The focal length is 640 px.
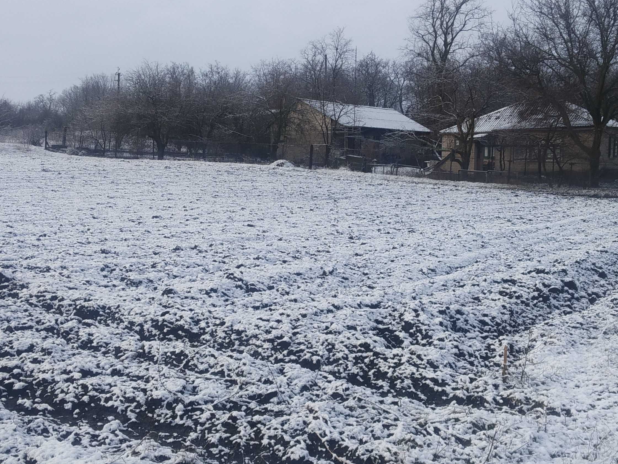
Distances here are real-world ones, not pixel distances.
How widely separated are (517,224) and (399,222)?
9.77ft

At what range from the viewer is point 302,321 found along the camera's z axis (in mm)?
6659

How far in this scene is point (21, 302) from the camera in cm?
693

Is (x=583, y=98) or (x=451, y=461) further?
(x=583, y=98)

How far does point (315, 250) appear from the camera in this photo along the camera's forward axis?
10065 mm

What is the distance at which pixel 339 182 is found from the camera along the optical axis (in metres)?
26.7

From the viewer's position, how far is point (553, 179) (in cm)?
3570

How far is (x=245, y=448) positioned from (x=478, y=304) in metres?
4.08

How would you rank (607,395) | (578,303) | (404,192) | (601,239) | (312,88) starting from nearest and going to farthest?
(607,395)
(578,303)
(601,239)
(404,192)
(312,88)

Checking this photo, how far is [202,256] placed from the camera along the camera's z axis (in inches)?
358

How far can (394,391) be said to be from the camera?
18.1ft

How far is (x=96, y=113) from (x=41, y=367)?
48.1 metres

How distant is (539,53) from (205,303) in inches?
1263

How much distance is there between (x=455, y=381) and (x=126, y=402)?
2869 millimetres

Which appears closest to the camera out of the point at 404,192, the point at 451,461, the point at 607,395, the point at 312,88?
the point at 451,461

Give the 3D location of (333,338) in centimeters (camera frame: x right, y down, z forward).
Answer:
(25, 105, 628)

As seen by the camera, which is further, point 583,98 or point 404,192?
point 583,98

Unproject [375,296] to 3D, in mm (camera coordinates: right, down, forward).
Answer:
(794, 772, 7550)

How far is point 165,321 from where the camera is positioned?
6.53m

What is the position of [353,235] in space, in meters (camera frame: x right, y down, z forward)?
(0.83, 0.07, 11.86)

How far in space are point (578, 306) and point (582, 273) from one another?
1.52 metres

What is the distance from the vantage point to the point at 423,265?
924 cm

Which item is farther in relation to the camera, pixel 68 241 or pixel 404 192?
pixel 404 192
